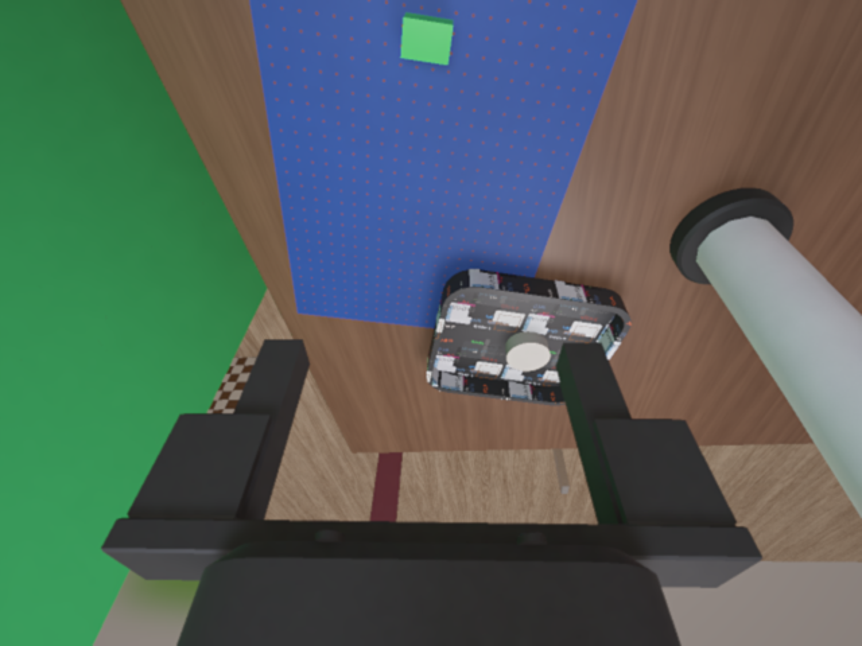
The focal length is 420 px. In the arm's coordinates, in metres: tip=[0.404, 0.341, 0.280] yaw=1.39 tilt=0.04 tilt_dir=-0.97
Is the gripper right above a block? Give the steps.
Block: pixel (426, 38)
Where the gripper would land: (445, 85)
Offset right in the picture ~ -0.013 m
Offset up in the picture ~ 0.032 m
Picture right, in the arm's axes = (cos(yaw), sin(yaw)) = (cos(1.39), sin(1.39)) = (0.180, 0.984)
Picture up, in the arm's axes = (-sin(yaw), cos(yaw)) = (-0.984, 0.180)
Move = offset right * picture right + offset up * picture up = -0.013 * (0.180, 0.984) + 0.032 * (-0.984, 0.180) = (-0.034, -0.007) m
Target = tip + move = (0.404, 0.341) + (-0.034, -0.007) = (0.370, 0.334) m
Length of the move = sqrt((-0.034)**2 + (-0.007)**2) = 0.035 m
Lined up (within 0.02 m)? 0.035 >= 0.02, so no
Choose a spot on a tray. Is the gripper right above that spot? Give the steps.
Tray: pixel (505, 318)
Where the gripper would land: (445, 85)
Offset right in the picture ~ 0.073 m
Offset up in the picture ~ -0.229 m
Picture right, in the arm's axes = (cos(yaw), sin(yaw)) = (cos(1.39), sin(1.39)) = (0.180, 0.984)
Picture up, in the arm's axes = (-sin(yaw), cos(yaw)) = (-0.984, 0.180)
Move = offset right * picture right + offset up * picture up = 0.073 * (0.180, 0.984) + (-0.229) * (-0.984, 0.180) = (0.238, 0.031) m
Target = tip + move = (0.404, 0.341) + (0.238, 0.031) = (0.642, 0.372) m
Length of the move = sqrt(0.238**2 + 0.031**2) = 0.240 m
Lined up (within 0.02 m)? 0.240 >= 0.02, so no
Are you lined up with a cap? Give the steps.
Cap: pixel (527, 350)
Where the gripper would land: (445, 85)
Offset right in the picture ~ 0.100 m
Offset up in the picture ~ -0.260 m
Picture right, in the arm's axes = (cos(yaw), sin(yaw)) = (cos(1.39), sin(1.39)) = (0.180, 0.984)
Picture up, in the arm's axes = (-sin(yaw), cos(yaw)) = (-0.984, 0.180)
Move = offset right * picture right + offset up * picture up = 0.100 * (0.180, 0.984) + (-0.260) * (-0.984, 0.180) = (0.274, 0.052) m
Target = tip + move = (0.404, 0.341) + (0.274, 0.052) = (0.678, 0.393) m
Length of the move = sqrt(0.274**2 + 0.052**2) = 0.279 m
Lined up (within 0.02 m)? 0.279 >= 0.02, so no
